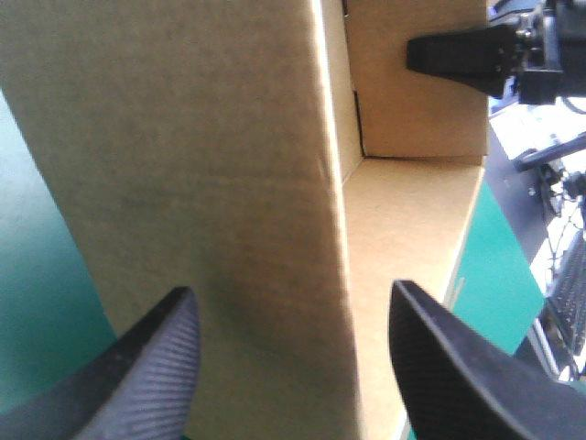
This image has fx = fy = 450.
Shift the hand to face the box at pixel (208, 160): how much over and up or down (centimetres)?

left 2.1; up 4.2

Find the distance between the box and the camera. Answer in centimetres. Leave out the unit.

10.9

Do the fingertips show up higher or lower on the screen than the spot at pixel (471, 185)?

lower

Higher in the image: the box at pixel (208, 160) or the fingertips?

the box at pixel (208, 160)

